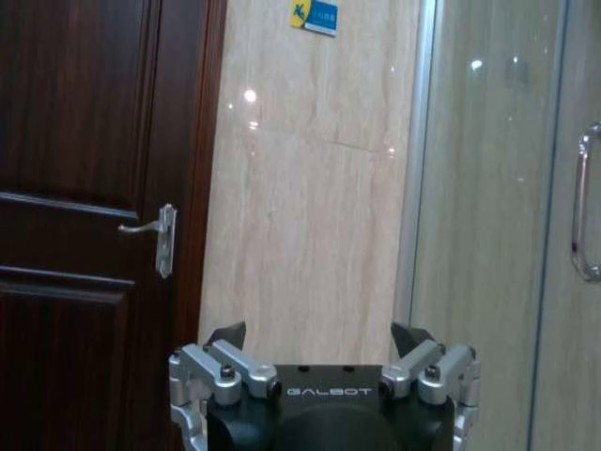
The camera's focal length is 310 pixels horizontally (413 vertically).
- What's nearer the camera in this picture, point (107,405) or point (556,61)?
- Point (556,61) is nearer.
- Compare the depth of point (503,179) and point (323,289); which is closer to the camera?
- Point (503,179) is closer.
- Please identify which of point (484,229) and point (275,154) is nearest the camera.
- Point (484,229) is closer.
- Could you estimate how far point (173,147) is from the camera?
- Roughly 805 millimetres.
